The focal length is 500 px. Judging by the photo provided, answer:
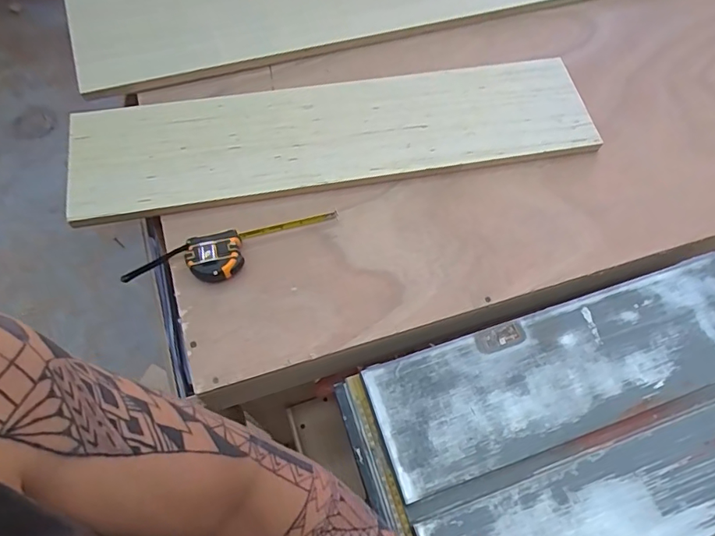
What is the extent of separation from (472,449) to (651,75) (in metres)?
0.707

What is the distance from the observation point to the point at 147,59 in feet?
2.780

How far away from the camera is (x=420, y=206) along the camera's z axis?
70.0 cm

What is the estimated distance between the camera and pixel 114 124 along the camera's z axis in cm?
71.1

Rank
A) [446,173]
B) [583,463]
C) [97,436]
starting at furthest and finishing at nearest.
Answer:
[446,173], [583,463], [97,436]

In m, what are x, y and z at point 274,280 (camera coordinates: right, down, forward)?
(-0.104, 0.016, 0.639)

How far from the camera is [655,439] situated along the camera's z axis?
575 millimetres

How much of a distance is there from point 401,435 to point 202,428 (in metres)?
0.292

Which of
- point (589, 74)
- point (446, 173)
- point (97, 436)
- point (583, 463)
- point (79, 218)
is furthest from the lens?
point (589, 74)

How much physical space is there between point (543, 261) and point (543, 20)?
0.465 m

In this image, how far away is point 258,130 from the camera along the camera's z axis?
716 millimetres

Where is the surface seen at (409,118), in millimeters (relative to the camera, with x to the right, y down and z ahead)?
(79, -223, 744)

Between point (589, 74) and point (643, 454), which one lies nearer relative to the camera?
point (643, 454)

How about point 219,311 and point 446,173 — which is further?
point 446,173

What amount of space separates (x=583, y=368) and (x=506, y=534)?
21.5cm

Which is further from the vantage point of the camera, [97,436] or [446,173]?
[446,173]

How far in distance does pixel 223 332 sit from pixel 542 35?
0.703m

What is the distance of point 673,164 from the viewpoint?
29.75 inches

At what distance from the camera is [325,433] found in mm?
919

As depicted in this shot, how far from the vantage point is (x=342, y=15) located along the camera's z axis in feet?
2.889

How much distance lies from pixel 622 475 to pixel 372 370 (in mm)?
307

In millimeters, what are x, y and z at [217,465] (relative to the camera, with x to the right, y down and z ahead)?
(-91, 129, 331)

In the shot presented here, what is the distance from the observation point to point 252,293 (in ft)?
2.073
